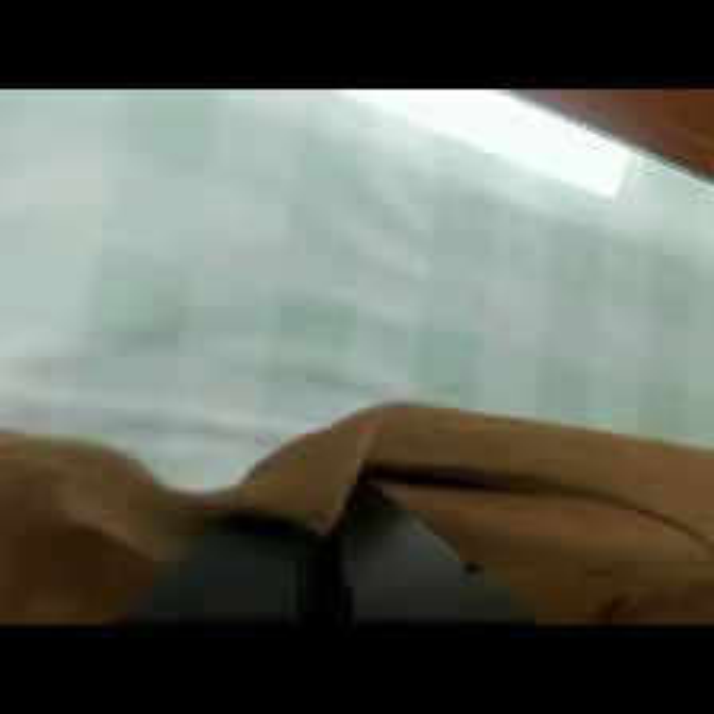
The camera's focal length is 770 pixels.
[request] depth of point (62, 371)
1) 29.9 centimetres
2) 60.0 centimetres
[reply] 1
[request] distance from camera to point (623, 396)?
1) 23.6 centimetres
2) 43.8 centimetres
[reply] 2
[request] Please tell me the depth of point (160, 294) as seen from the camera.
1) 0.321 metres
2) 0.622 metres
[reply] 1
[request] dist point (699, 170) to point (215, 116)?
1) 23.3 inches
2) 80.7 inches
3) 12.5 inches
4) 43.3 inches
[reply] 3
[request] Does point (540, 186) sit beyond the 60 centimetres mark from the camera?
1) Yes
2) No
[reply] 2
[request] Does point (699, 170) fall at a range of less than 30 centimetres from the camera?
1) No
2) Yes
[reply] 1
